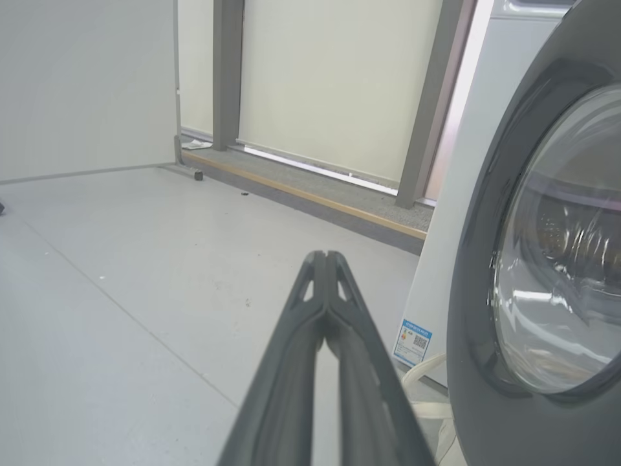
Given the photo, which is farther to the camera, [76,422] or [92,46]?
[92,46]

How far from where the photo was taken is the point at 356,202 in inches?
54.11

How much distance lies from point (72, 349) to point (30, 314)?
0.552 ft

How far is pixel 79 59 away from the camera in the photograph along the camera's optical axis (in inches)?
48.32

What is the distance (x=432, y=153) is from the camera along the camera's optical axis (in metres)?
1.270

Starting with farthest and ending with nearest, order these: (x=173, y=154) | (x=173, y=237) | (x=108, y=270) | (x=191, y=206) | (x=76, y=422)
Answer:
(x=173, y=154)
(x=191, y=206)
(x=173, y=237)
(x=108, y=270)
(x=76, y=422)

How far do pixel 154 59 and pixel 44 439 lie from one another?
1472 millimetres

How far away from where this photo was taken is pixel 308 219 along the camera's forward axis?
4.684 feet

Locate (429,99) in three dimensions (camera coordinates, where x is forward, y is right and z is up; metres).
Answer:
(1.181, 0.459, 0.515)

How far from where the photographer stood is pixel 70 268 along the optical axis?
90.0cm

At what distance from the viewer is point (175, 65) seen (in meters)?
1.514

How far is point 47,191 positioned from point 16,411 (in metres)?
1.116

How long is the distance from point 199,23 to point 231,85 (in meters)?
0.390

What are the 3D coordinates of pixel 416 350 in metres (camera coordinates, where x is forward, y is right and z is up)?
(0.659, 0.224, -0.248)

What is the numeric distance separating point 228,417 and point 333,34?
1516mm

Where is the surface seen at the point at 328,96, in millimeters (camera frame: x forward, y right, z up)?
(1526, 90, 668)

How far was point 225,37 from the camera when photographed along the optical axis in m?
1.680

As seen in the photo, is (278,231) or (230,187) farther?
(230,187)

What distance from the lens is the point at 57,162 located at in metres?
1.314

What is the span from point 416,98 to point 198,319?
46.08 inches

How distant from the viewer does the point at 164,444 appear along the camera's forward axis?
522mm

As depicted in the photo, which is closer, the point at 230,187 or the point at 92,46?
the point at 92,46

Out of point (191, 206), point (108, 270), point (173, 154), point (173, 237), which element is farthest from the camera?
point (173, 154)
